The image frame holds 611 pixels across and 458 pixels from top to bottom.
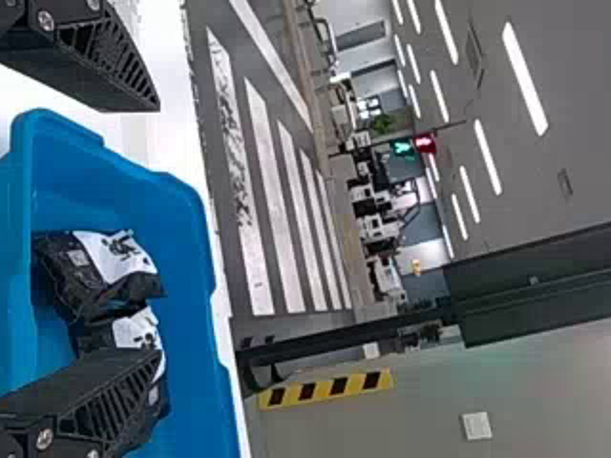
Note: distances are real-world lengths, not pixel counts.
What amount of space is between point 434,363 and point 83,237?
2.211 meters

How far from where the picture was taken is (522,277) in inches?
61.55

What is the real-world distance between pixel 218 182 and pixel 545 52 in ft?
10.703

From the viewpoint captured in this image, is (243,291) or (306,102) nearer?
(243,291)

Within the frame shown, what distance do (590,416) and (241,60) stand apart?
3.788 meters

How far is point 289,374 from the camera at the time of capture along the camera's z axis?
2984 millimetres

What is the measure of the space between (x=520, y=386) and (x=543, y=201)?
3.302 meters

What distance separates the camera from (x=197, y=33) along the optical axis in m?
3.014

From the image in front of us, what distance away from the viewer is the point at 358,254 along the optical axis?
7572 millimetres

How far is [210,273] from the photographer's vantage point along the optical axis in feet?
1.543

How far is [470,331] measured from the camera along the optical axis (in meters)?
1.607

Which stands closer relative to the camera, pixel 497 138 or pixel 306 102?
pixel 497 138

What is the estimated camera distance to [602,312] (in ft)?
5.039

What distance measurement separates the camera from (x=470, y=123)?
660.9 centimetres

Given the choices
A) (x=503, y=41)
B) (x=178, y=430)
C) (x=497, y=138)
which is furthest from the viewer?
(x=497, y=138)

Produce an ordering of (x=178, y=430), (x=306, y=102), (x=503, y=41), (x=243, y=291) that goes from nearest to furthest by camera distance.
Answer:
1. (x=178, y=430)
2. (x=243, y=291)
3. (x=503, y=41)
4. (x=306, y=102)

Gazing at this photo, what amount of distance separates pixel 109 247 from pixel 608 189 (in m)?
3.958

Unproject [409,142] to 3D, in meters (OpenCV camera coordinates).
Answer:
(1.760, -1.473, 6.978)

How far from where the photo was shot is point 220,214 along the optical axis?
8.554ft

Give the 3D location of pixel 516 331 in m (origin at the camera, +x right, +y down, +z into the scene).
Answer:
(0.822, 0.398, 1.597)

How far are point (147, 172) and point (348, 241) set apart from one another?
709.2 centimetres

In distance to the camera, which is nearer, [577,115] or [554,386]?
[554,386]

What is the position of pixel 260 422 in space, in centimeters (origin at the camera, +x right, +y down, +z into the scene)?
(-25.7, 111.3, 238.0)
